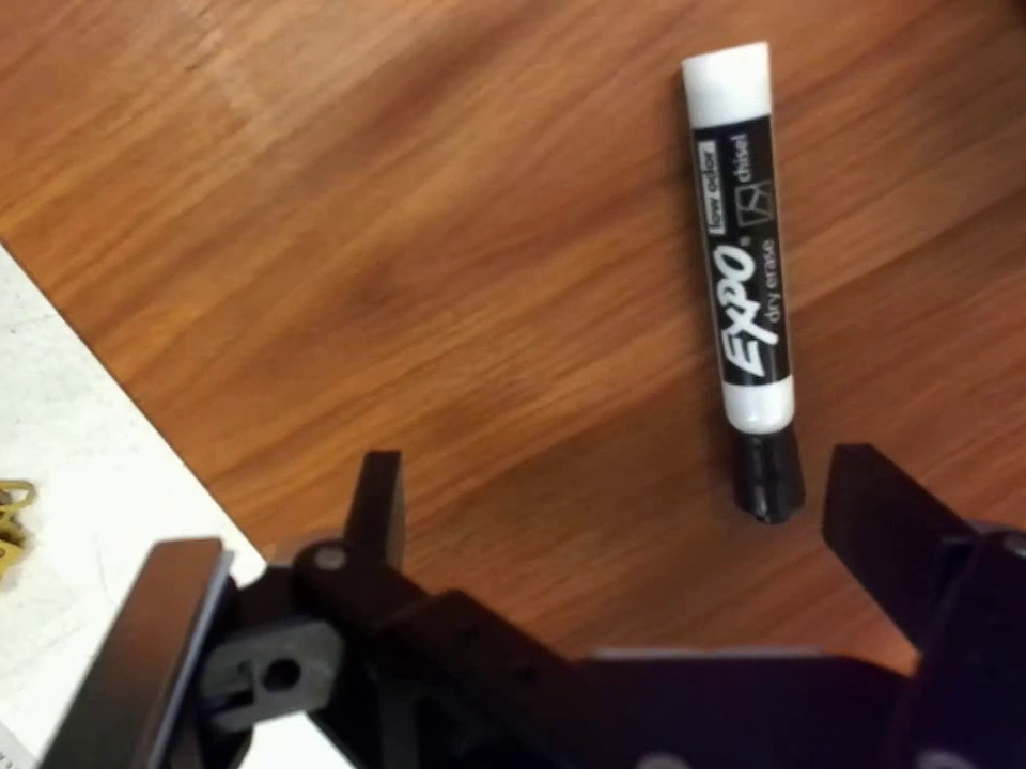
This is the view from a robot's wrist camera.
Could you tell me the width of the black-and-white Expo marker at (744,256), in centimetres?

1.7cm

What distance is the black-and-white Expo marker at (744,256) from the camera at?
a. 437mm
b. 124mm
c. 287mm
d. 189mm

d.

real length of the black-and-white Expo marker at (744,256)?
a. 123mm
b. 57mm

a.

